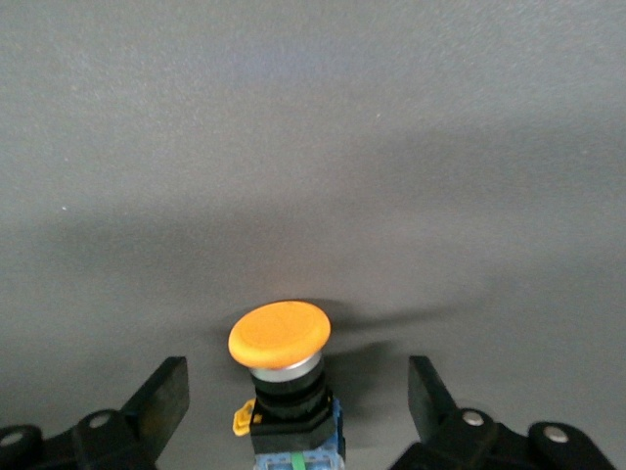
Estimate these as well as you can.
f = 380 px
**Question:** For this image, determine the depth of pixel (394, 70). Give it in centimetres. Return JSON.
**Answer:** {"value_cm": 13.5}

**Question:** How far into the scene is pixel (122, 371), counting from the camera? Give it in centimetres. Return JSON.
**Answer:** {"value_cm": 17.6}

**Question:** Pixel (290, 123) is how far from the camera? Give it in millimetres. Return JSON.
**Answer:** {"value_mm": 142}

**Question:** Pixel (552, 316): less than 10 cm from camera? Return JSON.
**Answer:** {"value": false}

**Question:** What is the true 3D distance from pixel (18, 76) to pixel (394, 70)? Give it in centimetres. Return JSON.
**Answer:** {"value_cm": 14.1}

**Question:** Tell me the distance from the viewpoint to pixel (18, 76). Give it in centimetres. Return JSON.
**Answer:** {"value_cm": 14.1}

